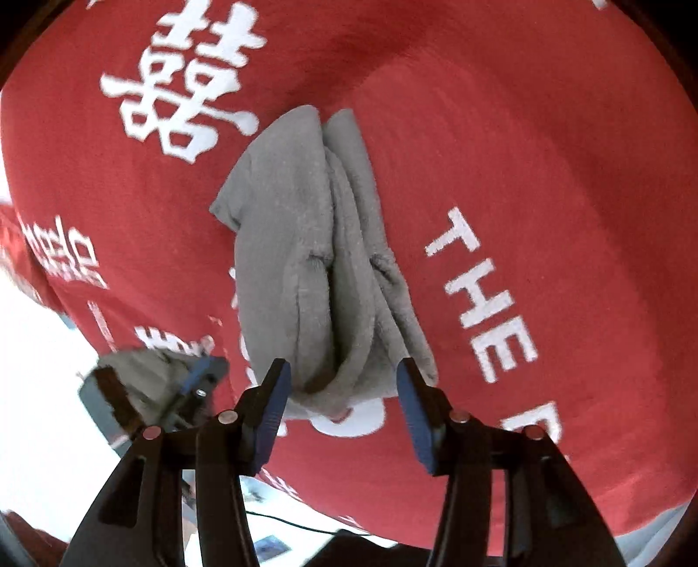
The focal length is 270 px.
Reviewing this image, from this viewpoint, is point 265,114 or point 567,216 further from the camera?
point 265,114

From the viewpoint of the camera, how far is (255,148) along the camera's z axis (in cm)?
20.8

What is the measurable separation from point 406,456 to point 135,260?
1.581 ft

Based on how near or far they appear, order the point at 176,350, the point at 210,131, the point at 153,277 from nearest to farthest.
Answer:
the point at 210,131
the point at 153,277
the point at 176,350

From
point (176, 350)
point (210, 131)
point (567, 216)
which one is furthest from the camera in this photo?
point (176, 350)

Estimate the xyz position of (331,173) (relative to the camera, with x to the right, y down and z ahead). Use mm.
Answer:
(-7, -84, 171)

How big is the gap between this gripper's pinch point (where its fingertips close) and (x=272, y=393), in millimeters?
42

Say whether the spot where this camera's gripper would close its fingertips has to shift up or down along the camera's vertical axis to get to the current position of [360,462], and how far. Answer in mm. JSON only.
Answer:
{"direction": "down", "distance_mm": 107}

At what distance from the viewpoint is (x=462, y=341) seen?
5.16 inches

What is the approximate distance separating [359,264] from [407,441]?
120 millimetres

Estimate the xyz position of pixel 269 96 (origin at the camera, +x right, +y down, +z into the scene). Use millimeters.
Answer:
(-73, -198, 204)

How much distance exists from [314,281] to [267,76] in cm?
20.7

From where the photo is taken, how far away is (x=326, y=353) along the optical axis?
0.15 metres

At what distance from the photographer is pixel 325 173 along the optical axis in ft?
0.55

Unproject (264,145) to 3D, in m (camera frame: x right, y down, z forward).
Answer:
(-0.069, -0.132, 0.201)

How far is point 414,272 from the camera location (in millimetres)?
154

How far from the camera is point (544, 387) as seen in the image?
0.316 ft

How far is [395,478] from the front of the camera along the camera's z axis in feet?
0.55

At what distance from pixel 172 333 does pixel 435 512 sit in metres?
0.78

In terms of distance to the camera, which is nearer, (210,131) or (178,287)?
(210,131)

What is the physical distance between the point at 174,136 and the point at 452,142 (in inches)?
10.48

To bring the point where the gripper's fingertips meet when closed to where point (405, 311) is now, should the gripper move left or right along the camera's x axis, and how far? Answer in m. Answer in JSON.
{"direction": "right", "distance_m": 0.036}

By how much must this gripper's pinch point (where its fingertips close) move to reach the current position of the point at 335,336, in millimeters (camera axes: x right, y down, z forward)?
(-6, -13, 32)

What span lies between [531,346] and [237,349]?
50.9cm

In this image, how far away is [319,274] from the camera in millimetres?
158

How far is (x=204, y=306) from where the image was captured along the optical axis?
570 mm

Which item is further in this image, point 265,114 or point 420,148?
point 265,114
